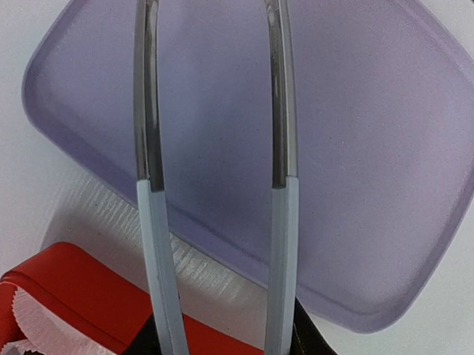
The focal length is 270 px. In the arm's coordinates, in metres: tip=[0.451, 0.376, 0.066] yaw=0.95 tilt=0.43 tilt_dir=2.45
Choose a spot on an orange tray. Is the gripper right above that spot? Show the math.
Orange tray: at (70, 283)
Going straight down, the gripper lands at: (222, 254)
Offset right in the image ≈ -0.081 m
Offset up in the image ≈ -0.009 m
Image right, in the arm's axes = (cos(yaw), sin(yaw)) = (cos(0.95), sin(0.95)) = (0.582, 0.813)
Image up, in the arm's axes = (-sin(yaw), cos(yaw)) = (-0.813, 0.582)
Move = offset right × image right + offset up × image up = -0.081 × (0.582, 0.813) + (-0.009) × (-0.813, 0.582) = (-0.040, -0.071) m
Target = tip + move = (0.451, 0.376) + (-0.040, -0.071) = (0.411, 0.305) m
Distance to move = √((-0.040)² + (-0.071)²) = 0.081 m
Lined up (within 0.02 m)? 0.081 ≥ 0.02, so no
